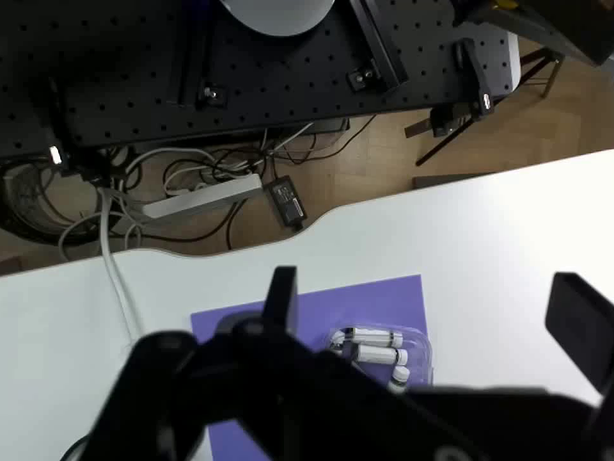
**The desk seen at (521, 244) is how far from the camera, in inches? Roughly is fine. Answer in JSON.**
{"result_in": 27}

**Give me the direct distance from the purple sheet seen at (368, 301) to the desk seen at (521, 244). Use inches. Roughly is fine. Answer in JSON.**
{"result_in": 10}

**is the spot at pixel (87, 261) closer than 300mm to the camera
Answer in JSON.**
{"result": false}

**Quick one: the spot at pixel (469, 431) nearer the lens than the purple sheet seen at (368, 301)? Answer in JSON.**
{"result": true}

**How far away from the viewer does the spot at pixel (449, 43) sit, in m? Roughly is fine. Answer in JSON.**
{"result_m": 0.61}

